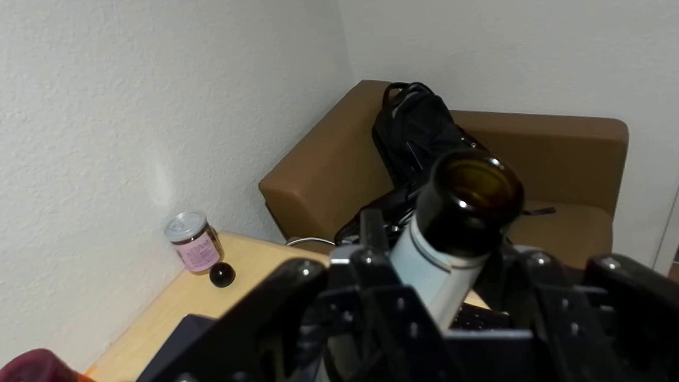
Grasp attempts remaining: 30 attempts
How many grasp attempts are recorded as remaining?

30 attempts

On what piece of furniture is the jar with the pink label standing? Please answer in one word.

Table

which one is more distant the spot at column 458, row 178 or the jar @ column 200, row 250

the jar @ column 200, row 250

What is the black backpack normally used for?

Carrying personal belongings

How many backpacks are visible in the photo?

There is one backpack visible.

